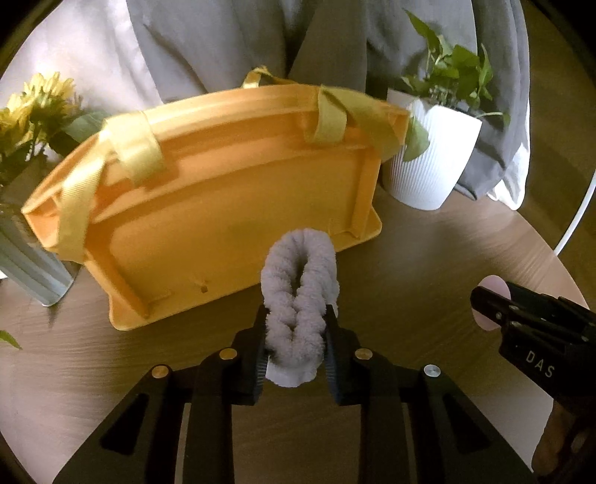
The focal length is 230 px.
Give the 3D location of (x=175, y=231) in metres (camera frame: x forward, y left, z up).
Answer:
(0.133, 0.077, 0.014)

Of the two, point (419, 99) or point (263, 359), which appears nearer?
point (263, 359)

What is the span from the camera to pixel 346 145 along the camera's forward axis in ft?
0.449

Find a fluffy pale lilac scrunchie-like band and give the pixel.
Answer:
[298, 293]

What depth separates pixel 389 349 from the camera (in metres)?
0.159

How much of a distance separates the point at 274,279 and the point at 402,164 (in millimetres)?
244

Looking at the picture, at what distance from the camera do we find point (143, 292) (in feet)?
0.502

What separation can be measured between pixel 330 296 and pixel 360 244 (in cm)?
13.7

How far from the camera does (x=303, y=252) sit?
13.3cm

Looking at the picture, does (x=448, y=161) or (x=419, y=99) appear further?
(x=448, y=161)

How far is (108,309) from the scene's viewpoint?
0.173 meters

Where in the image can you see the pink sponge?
(493,286)

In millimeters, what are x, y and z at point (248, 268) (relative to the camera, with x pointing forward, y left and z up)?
(191, 39, -13)

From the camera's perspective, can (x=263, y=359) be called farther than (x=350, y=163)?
No

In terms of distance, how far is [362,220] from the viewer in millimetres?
212

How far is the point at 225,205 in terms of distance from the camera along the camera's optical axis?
140mm

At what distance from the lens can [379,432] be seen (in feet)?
0.136

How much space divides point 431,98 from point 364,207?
0.155 m

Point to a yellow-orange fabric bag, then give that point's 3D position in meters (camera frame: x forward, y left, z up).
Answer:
(209,208), at (0.135, 0.054, 0.028)

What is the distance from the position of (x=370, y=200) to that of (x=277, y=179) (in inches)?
3.84
